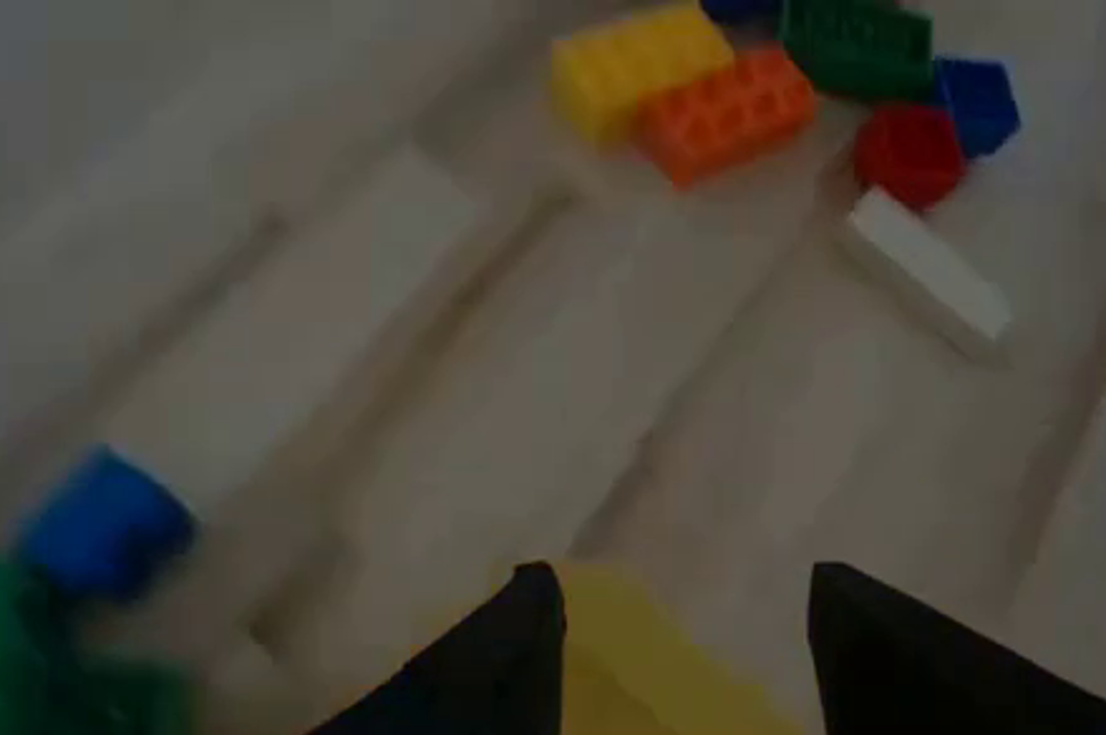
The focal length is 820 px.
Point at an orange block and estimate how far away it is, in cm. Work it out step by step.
Position in the image: (716, 122)
Edges: (651, 152), (803, 79)
Size in pixels = √((803 - 651)² + (152 - 79)²) = 169 px
True size ≈ 6.6 cm
Depth = focal length × true size / size in pixels = 820 × 6.6 / 169 = 32.0 cm
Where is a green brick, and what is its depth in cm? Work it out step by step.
Position in the image: (855, 41)
Edges: (785, 47), (931, 53)
Size in pixels = √((931 - 785)² + (53 - 47)²) = 146 px
True size ≈ 6.1 cm
Depth = focal length × true size / size in pixels = 820 × 6.1 / 146 = 34.3 cm
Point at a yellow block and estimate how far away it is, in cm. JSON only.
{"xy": [658, 49], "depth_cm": 30.4}
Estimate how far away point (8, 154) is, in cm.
26.3
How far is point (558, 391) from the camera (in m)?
0.276
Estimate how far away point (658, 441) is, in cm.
27.9
